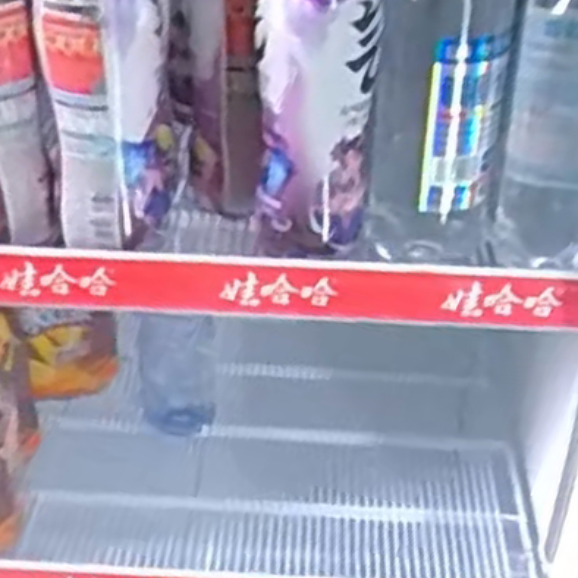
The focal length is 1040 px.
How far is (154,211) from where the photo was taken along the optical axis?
613 mm

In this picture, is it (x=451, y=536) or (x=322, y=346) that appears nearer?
(x=451, y=536)

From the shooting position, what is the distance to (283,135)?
574 millimetres

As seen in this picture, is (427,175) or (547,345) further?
(547,345)

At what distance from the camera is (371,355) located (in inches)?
37.61

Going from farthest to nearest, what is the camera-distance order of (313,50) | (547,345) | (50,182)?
(547,345), (50,182), (313,50)

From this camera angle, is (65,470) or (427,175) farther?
(65,470)

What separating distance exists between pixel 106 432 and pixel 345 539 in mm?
241

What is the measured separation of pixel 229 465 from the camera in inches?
36.91

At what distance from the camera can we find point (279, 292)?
0.594 metres

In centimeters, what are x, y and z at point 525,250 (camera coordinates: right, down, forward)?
(14.8, -2.4, 64.7)

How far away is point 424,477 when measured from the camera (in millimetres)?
896

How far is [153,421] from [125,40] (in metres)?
0.449

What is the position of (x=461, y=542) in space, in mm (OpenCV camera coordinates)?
(137, 201, 814)

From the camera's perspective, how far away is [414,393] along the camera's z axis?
0.970m

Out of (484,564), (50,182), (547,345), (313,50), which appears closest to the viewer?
(313,50)

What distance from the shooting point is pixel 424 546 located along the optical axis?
821mm

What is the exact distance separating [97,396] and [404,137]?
1.351 ft

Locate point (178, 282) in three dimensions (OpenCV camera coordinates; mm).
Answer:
(-63, -4, 591)

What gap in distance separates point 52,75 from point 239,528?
0.416 metres

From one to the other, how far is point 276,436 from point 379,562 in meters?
0.154

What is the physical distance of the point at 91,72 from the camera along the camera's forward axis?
0.544 m

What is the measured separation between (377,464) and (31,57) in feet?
1.618
